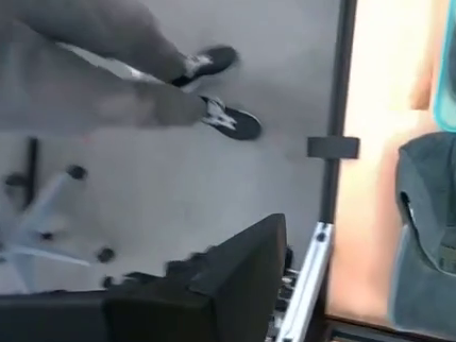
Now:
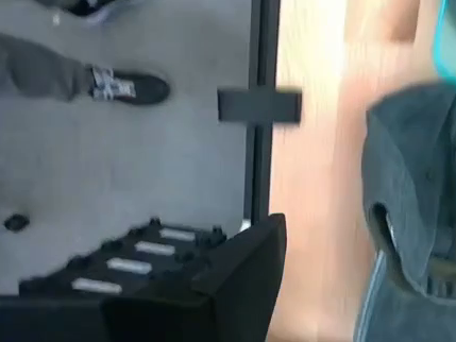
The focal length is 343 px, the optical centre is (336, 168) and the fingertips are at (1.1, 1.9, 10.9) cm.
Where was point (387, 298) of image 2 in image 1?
[411, 268]
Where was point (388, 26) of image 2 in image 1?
[411, 100]
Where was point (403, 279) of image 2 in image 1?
[421, 251]
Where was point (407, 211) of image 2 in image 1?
[423, 206]
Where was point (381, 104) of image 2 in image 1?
[407, 144]
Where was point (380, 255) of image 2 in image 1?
[404, 228]
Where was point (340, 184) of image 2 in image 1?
[382, 197]
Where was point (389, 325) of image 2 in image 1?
[414, 290]
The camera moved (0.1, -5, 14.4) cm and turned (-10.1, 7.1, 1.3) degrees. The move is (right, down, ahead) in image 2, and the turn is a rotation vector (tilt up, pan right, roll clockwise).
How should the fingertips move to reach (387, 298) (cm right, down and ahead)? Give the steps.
Same point in image 1: (411, 268)
Lens distortion: small
Corrected for the turn = (411, 268) rotated by (10.1, -7.1, -1.3) degrees = (367, 203)
Shift in y = 203 - 298 = -95 px
Pixels from centre = 203 - 168 = 35 px
Depth = (focal length * move down - pixels from centre * move ahead) / shift = (343 * (-5) - 35 * 14.4) / (-95) = (-1715 - 504) / (-95) = -2219 / (-95) = 23.4 cm
Right of the camera = (x - centre x) * depth / focal length = (387 - 336) * 23.4 / 343 = 3.5 cm
Down from the camera = (y - centre y) * depth / focal length = (298 - 168) * 23.4 / 343 = 8.9 cm
Offset = (right, down, depth) - fingertips = (3.5, 8.9, 23.4) - (1.1, 1.9, 10.9) = (2.4, 7.0, 12.5) cm
Between the fingers? no
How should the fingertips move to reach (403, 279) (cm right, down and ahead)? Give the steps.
Same point in image 1: (421, 251)
Lens distortion: small
Corrected for the turn = (421, 251) rotated by (10.1, -7.1, -1.3) degrees = (376, 186)
Shift in y = 186 - 279 = -93 px
Pixels from centre = 186 - 168 = 18 px
Depth = (focal length * move down - pixels from centre * move ahead) / shift = (343 * (-5) - 18 * 14.4) / (-93) = (-1715 - 259.2) / (-93) = -1974.2 / (-93) = 21.2 cm
Right of the camera = (x - centre x) * depth / focal length = (403 - 336) * 21.2 / 343 = 4.1 cm
Down from the camera = (y - centre y) * depth / focal length = (279 - 168) * 21.2 / 343 = 6.9 cm
Offset = (right, down, depth) - fingertips = (4.1, 6.9, 21.2) - (1.1, 1.9, 10.9) = (3.0, 5.0, 10.3) cm
Between the fingers? no
